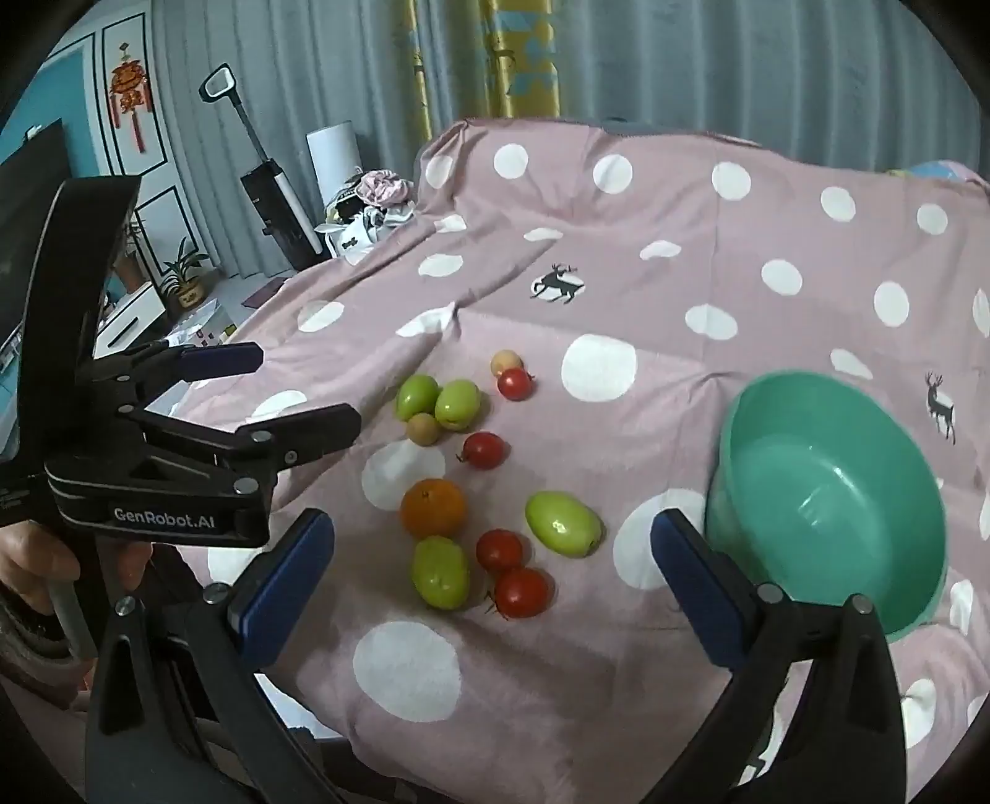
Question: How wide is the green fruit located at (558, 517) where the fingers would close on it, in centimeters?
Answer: 3.5 cm

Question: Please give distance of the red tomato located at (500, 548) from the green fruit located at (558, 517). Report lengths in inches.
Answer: 1.6 in

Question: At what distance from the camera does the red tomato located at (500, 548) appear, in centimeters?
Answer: 22.0 cm

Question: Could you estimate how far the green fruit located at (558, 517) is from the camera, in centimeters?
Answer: 22.2 cm

